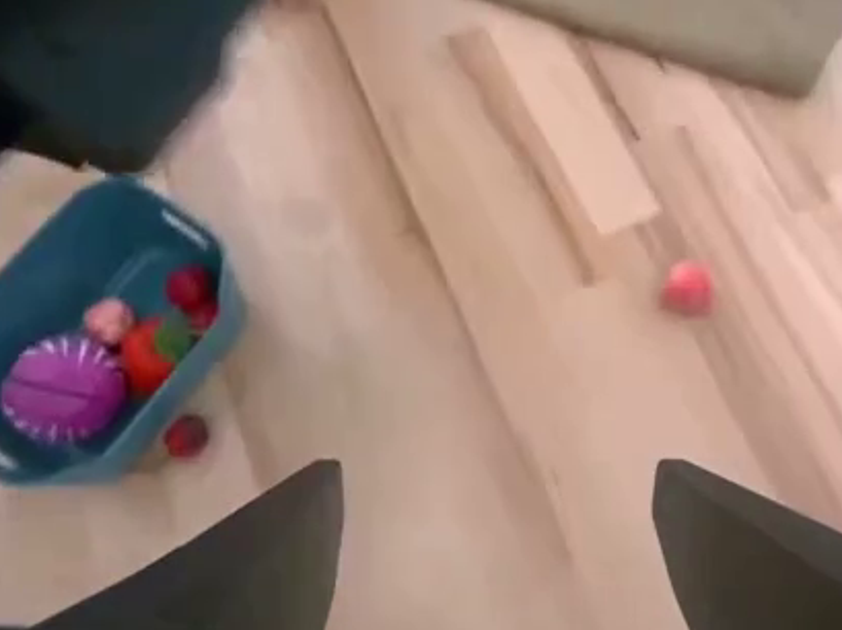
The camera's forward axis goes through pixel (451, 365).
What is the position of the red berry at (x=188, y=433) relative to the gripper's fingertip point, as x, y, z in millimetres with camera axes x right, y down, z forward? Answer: -147, 17, 243
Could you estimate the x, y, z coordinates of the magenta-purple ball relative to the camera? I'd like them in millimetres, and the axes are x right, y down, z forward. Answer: -193, 10, 335
